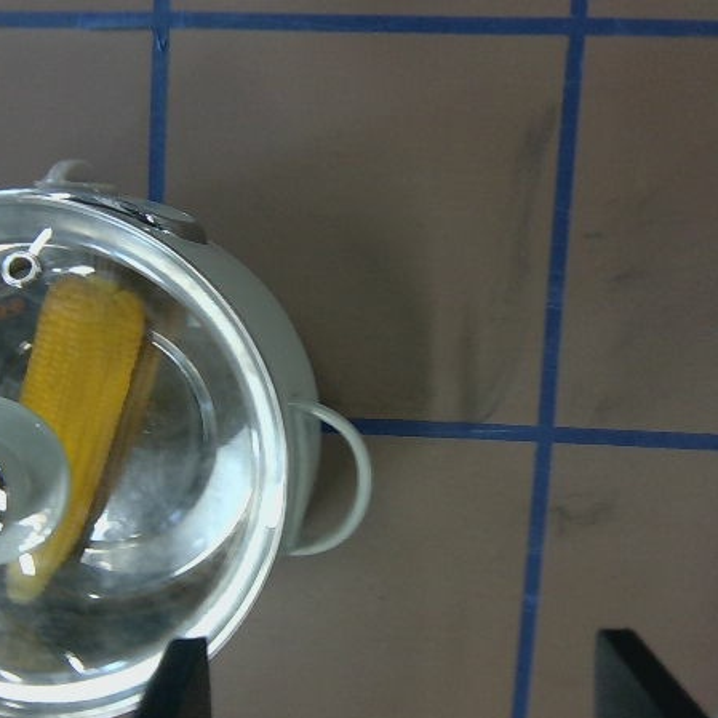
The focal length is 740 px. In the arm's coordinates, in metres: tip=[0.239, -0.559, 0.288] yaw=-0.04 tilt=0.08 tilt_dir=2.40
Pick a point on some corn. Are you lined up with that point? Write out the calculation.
Corn: pixel (91, 328)
Where the gripper would land: (395, 460)
Gap right in the picture ≈ -0.147 m
Gap up in the picture ≈ 0.080 m
Picture right, in the arm's axes = (cos(yaw), sin(yaw)) = (cos(-0.04), sin(-0.04)) = (0.999, -0.040)
Picture up, in the arm's axes = (-sin(yaw), cos(yaw)) = (0.040, 0.999)
Move = gap right × picture right + gap up × picture up = -0.147 × (0.999, -0.040) + 0.080 × (0.040, 0.999) = (-0.144, 0.086) m
New position = tip + move = (0.239, -0.559) + (-0.144, 0.086) = (0.095, -0.473) m
Distance to move = √((-0.144)² + 0.086²) = 0.168 m
Lined up (within 0.02 m)? 0.168 ≥ 0.02, so no
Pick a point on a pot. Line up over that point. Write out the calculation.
Pot: pixel (77, 414)
Where the gripper would land: (395, 460)
Gap right in the picture ≈ -0.157 m
Gap up in the picture ≈ 0.038 m
Picture right, in the arm's axes = (cos(yaw), sin(yaw)) = (cos(-0.04), sin(-0.04)) = (0.999, -0.040)
Picture up, in the arm's axes = (-sin(yaw), cos(yaw)) = (0.040, 0.999)
Move = gap right × picture right + gap up × picture up = -0.157 × (0.999, -0.040) + 0.038 × (0.040, 0.999) = (-0.155, 0.044) m
New position = tip + move = (0.239, -0.559) + (-0.155, 0.044) = (0.084, -0.515) m
Distance to move = √((-0.155)² + 0.044²) = 0.161 m
Already lined up (within 0.02 m)? 0.161 ≥ 0.02, so no
